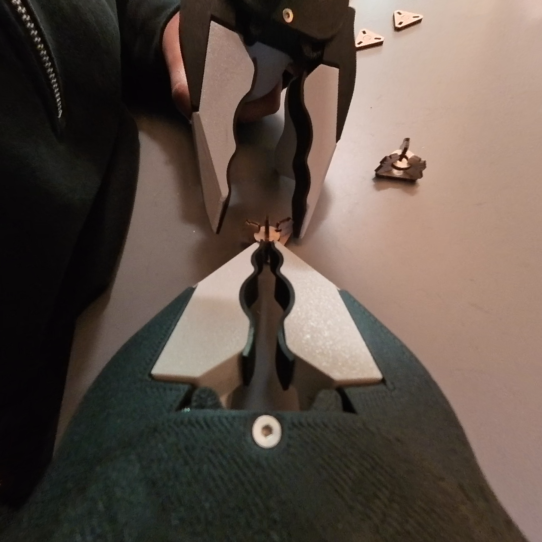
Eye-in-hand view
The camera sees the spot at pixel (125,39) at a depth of 0.197 m.
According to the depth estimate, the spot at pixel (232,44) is 0.116 m from the camera.
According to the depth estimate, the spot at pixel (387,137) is 0.196 m from the camera.
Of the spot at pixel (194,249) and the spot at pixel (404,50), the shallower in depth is the spot at pixel (194,249).
